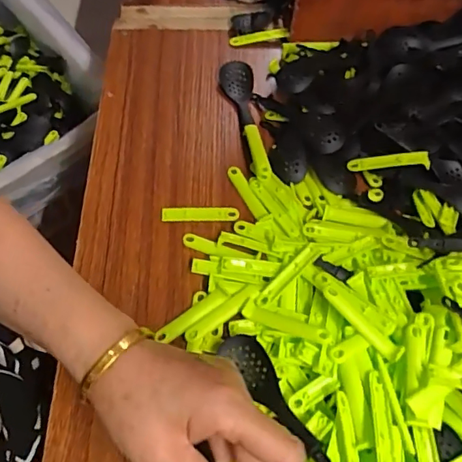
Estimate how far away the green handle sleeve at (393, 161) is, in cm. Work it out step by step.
Edges: (347, 164), (429, 159)
Real size: about 8.4 cm
Apparent size = sqrt((429 - 347)^2 + (164 - 159)^2) = 82 px
Focal length: about 490 px
Depth = focal length * real size / apparent size = 490 * 8.4 / 82 = 50.2 cm
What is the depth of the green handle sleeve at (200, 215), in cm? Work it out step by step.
Edges: (161, 214), (239, 214)
Real size: about 7.9 cm
Apparent size = 239 - 161 = 78 px
Depth = focal length * real size / apparent size = 490 * 7.9 / 78 = 49.6 cm
